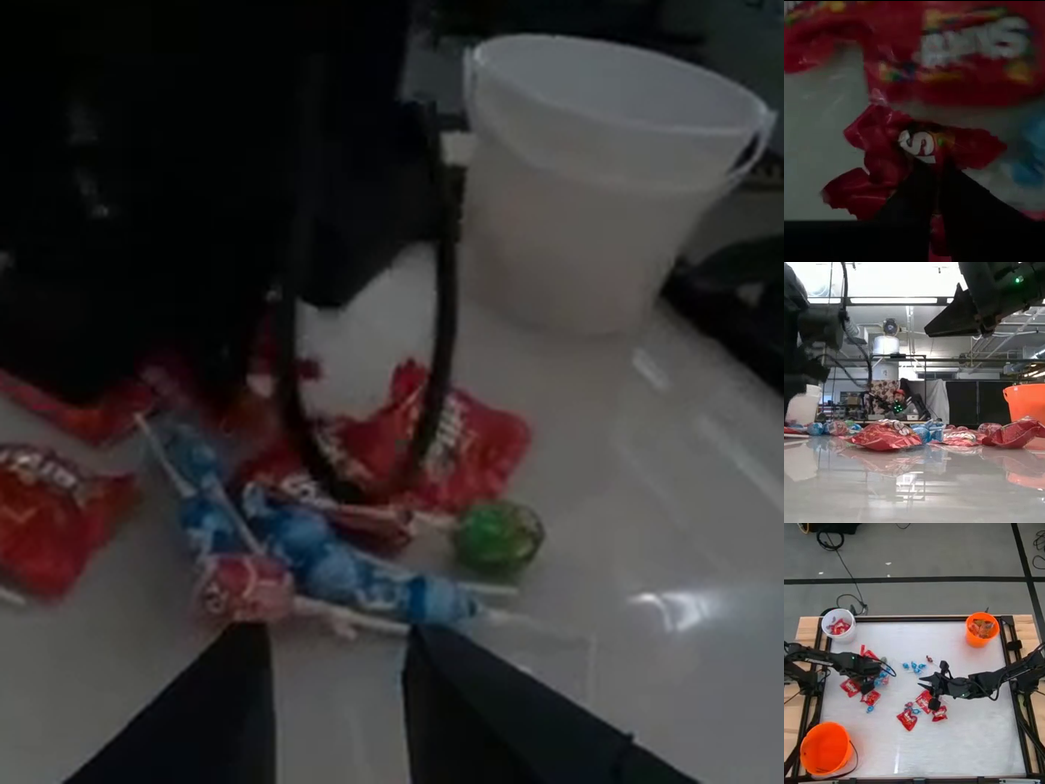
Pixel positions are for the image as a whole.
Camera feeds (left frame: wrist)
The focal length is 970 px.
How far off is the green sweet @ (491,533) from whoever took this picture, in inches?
~13.9 in

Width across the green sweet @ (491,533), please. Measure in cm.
~3.1 cm

